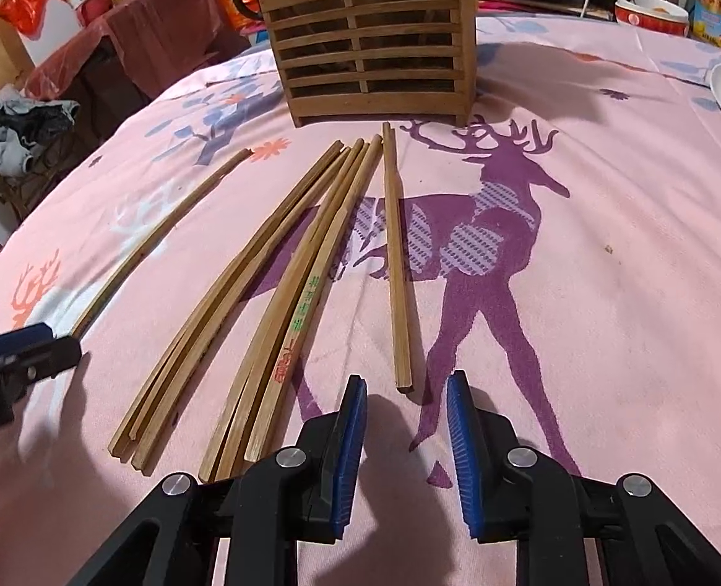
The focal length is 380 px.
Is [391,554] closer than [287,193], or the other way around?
[391,554]

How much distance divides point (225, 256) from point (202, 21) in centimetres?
203.3

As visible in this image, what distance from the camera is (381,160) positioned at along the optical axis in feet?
0.73

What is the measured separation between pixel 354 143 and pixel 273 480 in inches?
8.31

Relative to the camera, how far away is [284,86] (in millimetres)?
267

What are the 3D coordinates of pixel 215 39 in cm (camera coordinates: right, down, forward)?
(-83.0, -134.0, 161.1)

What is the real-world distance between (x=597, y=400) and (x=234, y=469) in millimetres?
126

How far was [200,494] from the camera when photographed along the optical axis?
72mm

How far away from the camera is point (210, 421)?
0.14 meters

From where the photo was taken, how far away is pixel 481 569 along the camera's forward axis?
0.08 metres

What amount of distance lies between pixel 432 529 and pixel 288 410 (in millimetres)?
65

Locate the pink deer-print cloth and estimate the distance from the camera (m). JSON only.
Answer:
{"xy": [656, 265], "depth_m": 0.126}

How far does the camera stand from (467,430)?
0.283 ft

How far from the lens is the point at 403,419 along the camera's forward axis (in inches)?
4.74

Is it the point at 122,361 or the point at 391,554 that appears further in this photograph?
the point at 122,361

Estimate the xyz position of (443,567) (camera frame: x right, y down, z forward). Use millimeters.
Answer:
(21, 79, 87)

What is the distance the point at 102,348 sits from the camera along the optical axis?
17.4 centimetres

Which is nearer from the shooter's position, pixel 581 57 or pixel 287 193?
pixel 287 193

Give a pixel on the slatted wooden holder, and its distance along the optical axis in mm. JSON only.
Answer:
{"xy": [372, 49], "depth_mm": 221}
